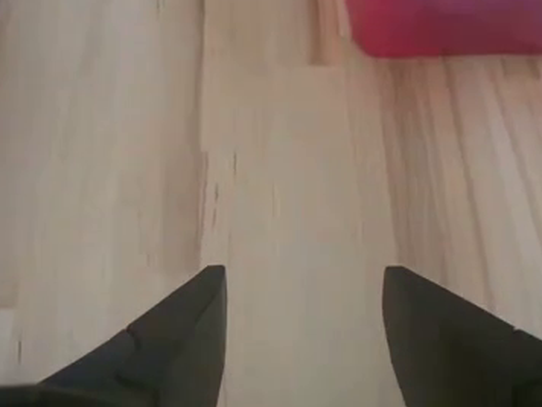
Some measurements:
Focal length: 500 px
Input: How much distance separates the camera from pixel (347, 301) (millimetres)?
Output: 264
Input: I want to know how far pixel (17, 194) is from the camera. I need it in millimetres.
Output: 271
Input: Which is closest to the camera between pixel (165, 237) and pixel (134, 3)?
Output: pixel (165, 237)
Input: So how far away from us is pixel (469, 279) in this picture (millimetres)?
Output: 274
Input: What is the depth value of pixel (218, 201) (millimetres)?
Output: 280
